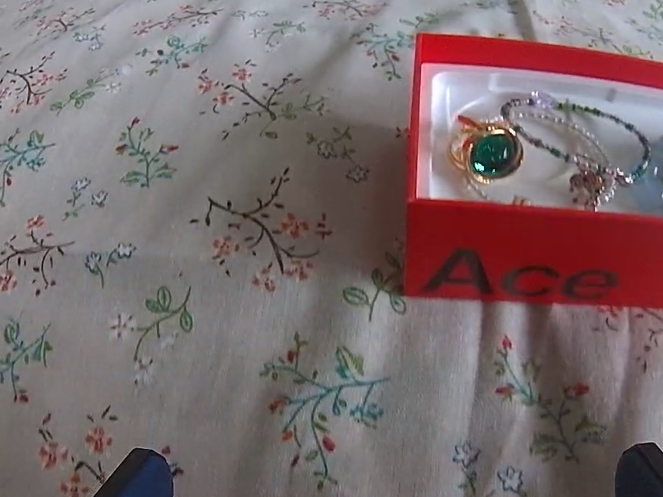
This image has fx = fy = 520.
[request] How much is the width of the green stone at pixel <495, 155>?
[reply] 1.9 centimetres.
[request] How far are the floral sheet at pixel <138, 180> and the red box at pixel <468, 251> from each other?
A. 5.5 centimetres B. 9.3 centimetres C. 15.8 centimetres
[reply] C.
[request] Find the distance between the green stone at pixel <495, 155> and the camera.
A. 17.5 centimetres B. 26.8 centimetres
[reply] A.
